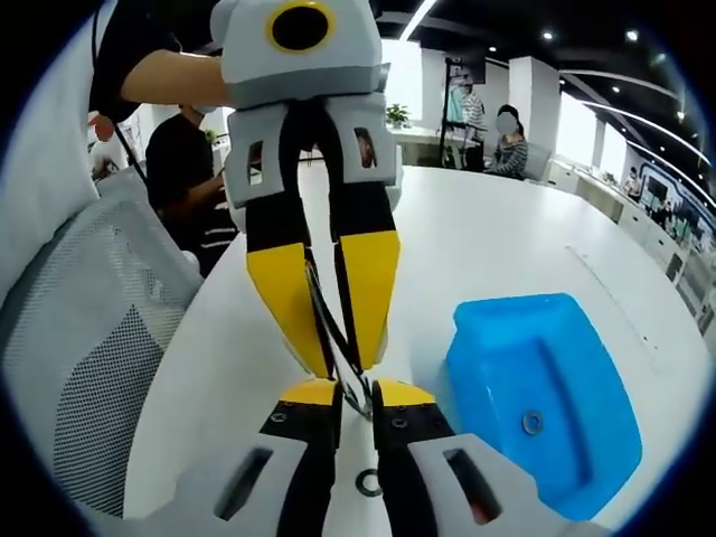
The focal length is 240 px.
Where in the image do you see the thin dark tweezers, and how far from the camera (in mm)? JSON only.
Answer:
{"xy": [332, 329], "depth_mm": 76}

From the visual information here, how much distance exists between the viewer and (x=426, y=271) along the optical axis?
0.831 feet

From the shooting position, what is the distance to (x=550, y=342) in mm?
153

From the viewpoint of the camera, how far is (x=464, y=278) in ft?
0.798

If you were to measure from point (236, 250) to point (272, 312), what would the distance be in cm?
26.5

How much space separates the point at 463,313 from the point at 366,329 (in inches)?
3.44

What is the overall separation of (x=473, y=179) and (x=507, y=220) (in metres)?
0.287

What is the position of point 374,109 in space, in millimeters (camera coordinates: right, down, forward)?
(8, -82, 97)

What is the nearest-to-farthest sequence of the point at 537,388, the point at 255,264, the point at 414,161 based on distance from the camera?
1. the point at 255,264
2. the point at 537,388
3. the point at 414,161

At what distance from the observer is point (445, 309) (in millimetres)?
208

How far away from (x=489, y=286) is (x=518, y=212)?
1.013 ft

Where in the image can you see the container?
(559, 370)

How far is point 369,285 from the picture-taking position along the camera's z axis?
0.077 metres

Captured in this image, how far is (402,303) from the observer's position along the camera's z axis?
0.215 meters

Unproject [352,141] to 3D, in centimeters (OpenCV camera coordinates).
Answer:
(-0.3, -5.7, 9.2)

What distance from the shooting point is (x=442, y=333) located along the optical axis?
186mm

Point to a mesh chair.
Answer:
(102,337)

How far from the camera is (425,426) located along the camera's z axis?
0.065 meters

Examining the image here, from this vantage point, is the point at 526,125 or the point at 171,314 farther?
the point at 526,125

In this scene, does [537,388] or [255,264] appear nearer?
[255,264]
